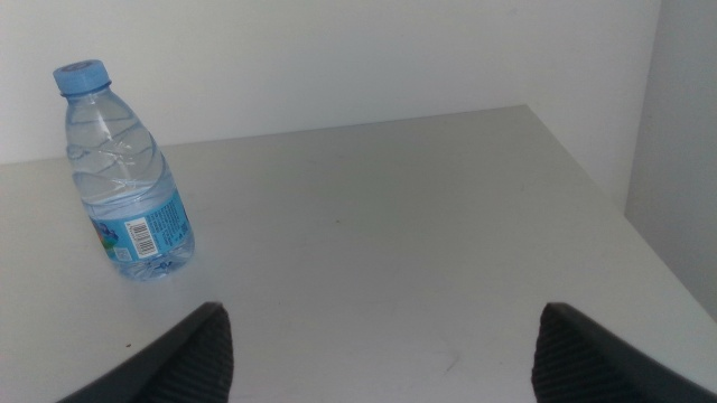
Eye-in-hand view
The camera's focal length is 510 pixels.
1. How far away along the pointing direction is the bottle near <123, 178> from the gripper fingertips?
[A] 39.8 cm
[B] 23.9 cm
B
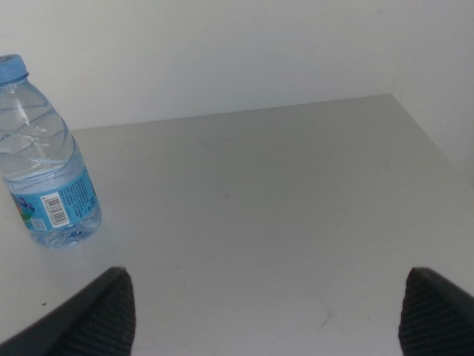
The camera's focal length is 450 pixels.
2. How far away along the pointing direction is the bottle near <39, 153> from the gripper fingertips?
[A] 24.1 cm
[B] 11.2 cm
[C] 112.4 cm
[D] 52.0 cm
A
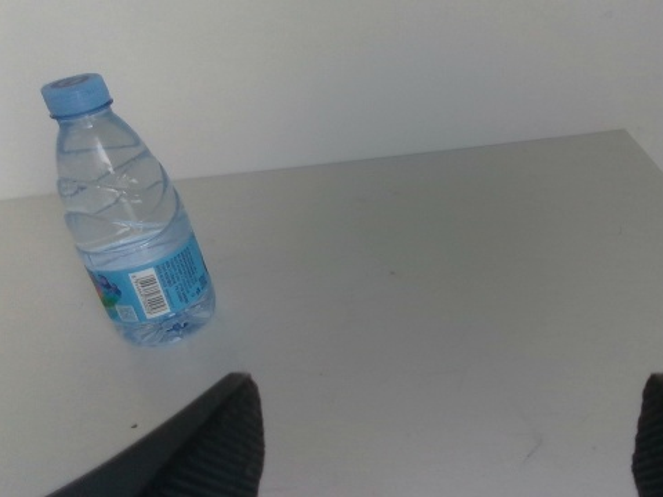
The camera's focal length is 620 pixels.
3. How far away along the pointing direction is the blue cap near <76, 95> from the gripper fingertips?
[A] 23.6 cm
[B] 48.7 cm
A
